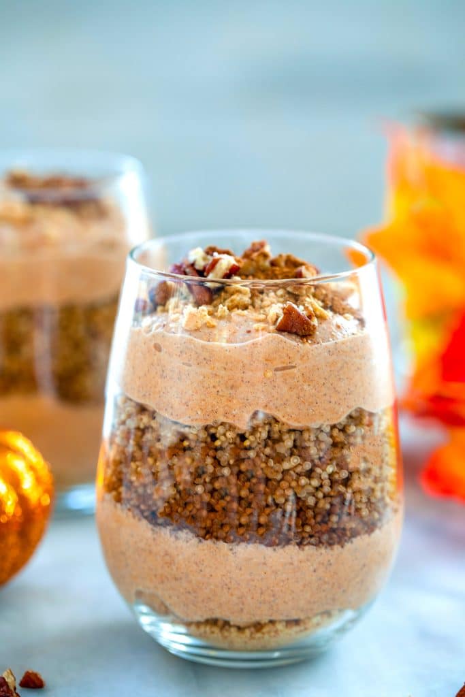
- How far from the camera would you say the cinnamon quinoa layer at pixel [253, 476] is? A rough figure will do. Reply in plain English.
- Relative to the camera, the cinnamon quinoa layer at pixel [253, 476] sits at a depth of 392 mm.
- So how far away from us is the glass base at pixel [242, 658] in this picture? A rough figure will do. Reply in plain English.
- The camera is separated from the glass base at pixel [242, 658] by 415 mm.
- How far is the creamy orange layer at pixel [241, 571] from me, looking through this camera? A rough figure will do. Reply in plain English.
- Seen from the camera, the creamy orange layer at pixel [241, 571] lies at a depth of 400 mm.
